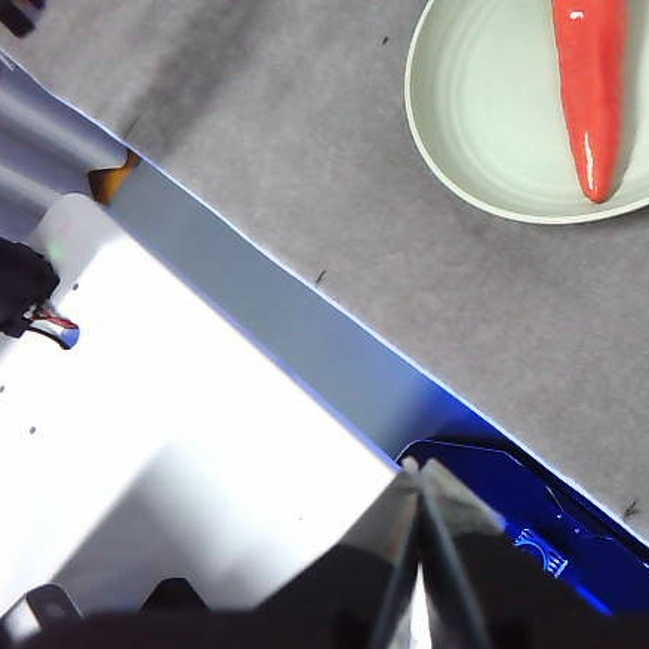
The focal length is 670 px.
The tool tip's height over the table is 7.7 in.
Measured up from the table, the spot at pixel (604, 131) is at 0.9 in.
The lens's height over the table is 12.7 in.
